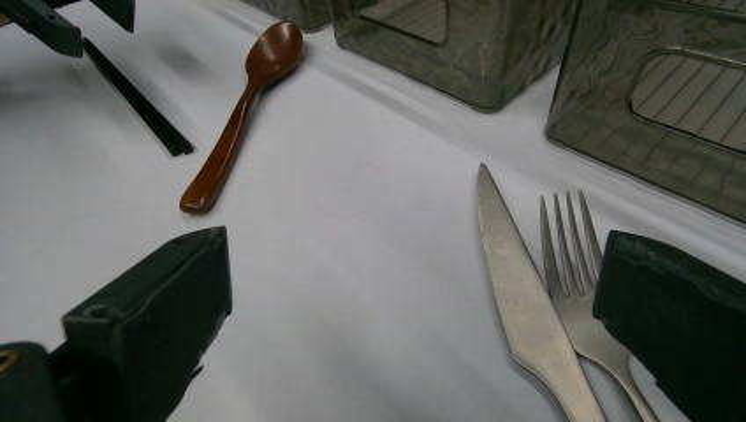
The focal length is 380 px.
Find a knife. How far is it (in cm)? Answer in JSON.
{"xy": [542, 350], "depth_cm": 13.2}
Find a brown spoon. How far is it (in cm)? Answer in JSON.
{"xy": [273, 58], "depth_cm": 26.7}
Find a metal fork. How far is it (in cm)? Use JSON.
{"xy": [597, 347], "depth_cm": 13.2}
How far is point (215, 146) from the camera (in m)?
0.222
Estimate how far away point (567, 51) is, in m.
0.169
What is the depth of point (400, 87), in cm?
25.0
